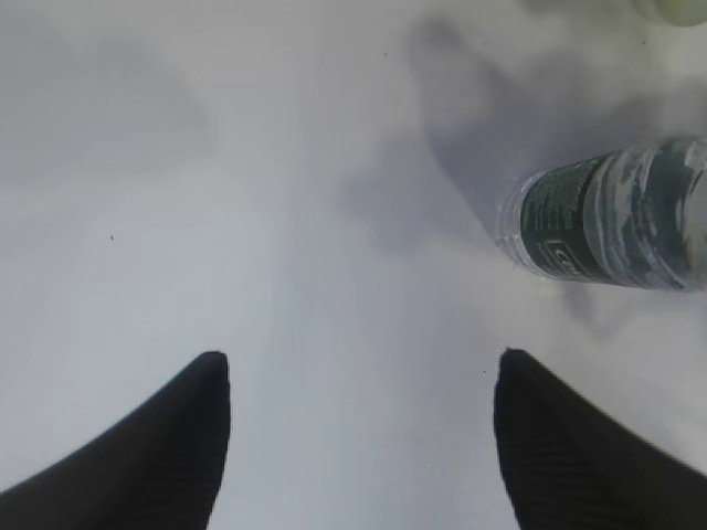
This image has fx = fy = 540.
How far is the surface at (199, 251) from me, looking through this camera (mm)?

~265 mm

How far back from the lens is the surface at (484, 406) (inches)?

~11.4 in

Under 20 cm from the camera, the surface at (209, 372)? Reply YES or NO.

YES

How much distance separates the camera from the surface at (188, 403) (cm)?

~9.4 cm

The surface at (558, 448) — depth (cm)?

~8.8 cm

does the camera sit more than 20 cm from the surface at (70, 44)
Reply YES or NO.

YES

